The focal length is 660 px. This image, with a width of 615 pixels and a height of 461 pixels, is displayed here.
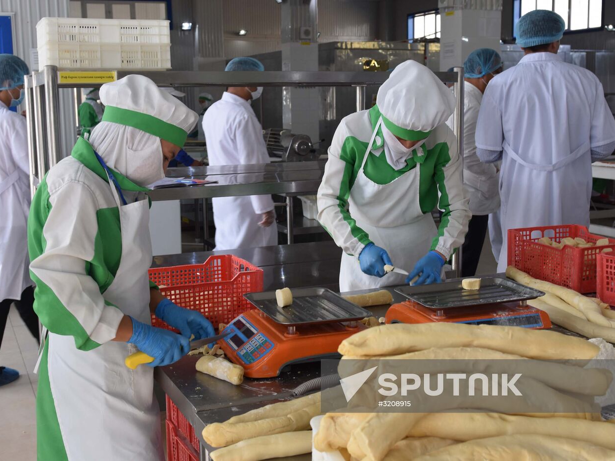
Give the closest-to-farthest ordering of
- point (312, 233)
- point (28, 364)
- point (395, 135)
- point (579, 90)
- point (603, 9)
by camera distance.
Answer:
point (395, 135) → point (579, 90) → point (28, 364) → point (312, 233) → point (603, 9)

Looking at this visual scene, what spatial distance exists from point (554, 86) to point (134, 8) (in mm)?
9256

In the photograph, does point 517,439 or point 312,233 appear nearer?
point 517,439

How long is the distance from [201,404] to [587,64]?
35.8 ft

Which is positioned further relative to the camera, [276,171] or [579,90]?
[276,171]

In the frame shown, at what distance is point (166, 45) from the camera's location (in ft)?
9.73

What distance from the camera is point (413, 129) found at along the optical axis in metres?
2.20

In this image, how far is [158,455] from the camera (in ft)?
5.88

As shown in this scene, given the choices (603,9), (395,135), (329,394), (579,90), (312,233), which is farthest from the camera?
(603,9)

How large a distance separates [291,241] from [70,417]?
3338mm

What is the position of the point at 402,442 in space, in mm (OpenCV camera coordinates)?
(150, 335, 1052)

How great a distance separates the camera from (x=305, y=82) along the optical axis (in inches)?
117

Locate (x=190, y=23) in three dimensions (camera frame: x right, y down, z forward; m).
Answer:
(-2.09, -3.71, 11.86)

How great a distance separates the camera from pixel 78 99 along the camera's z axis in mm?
5732

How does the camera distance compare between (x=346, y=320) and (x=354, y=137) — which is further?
(x=354, y=137)

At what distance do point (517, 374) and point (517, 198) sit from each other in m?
2.68

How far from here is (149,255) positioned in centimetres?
173

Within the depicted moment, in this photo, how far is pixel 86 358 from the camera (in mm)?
1672

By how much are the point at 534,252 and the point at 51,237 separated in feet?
5.51

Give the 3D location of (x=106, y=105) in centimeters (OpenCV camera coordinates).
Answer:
(-51, -32, 168)

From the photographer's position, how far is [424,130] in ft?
7.27

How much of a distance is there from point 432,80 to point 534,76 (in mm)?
1480

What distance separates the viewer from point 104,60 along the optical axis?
2.91 meters
